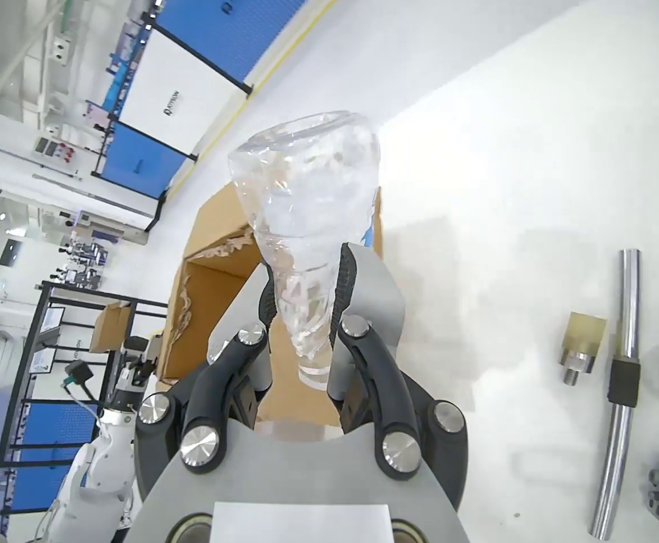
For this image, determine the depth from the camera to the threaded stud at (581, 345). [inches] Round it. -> Roughly 9 in from the viewpoint.
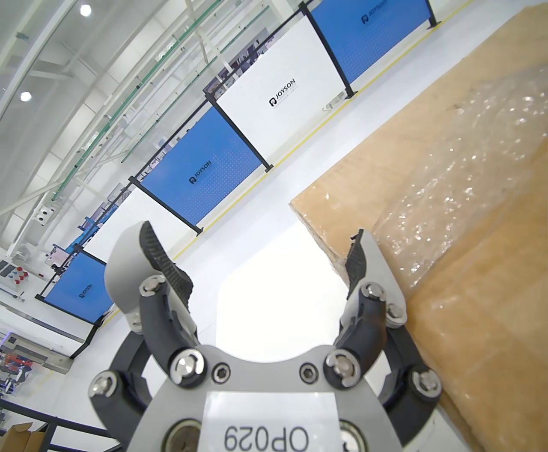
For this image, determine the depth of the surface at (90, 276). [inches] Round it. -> Roughly 129 in from the viewpoint.
